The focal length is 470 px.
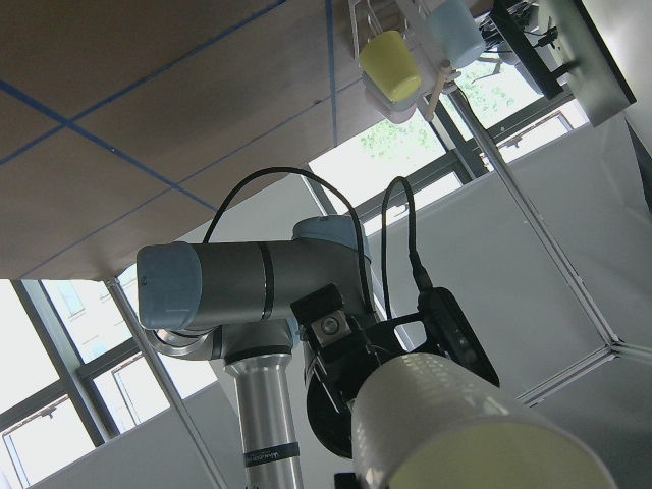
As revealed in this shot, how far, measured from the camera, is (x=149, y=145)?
79.3 cm

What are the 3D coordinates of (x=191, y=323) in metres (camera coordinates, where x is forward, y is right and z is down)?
(0.435, -0.124, 0.070)

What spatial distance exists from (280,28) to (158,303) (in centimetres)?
46.3

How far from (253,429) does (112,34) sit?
51.4 cm

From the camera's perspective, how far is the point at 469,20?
2.325 feet

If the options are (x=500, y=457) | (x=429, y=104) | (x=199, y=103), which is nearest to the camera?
(x=500, y=457)

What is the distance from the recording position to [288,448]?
0.64 m

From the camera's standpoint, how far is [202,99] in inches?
29.52

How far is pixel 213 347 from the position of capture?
0.66 metres

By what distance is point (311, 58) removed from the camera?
0.82m

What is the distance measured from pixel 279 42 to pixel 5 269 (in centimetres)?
70.8

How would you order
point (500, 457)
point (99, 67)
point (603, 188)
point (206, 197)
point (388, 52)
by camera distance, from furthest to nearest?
point (603, 188) > point (206, 197) > point (388, 52) > point (99, 67) > point (500, 457)

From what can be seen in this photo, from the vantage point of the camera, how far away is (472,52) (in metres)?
0.72

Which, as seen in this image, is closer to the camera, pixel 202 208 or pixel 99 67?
pixel 99 67

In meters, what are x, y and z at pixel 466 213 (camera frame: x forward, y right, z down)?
(2.632, 0.775, -0.188)

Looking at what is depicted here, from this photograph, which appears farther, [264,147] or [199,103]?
[264,147]

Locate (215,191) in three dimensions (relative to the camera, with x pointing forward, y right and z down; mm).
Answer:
(1197, -280, -142)

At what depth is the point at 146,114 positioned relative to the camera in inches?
27.66

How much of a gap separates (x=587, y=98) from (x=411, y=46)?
2.155 feet

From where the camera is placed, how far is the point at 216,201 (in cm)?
127.8

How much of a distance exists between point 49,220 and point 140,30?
0.47 m

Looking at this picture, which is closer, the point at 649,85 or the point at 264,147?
the point at 264,147

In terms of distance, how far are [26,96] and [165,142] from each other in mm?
286
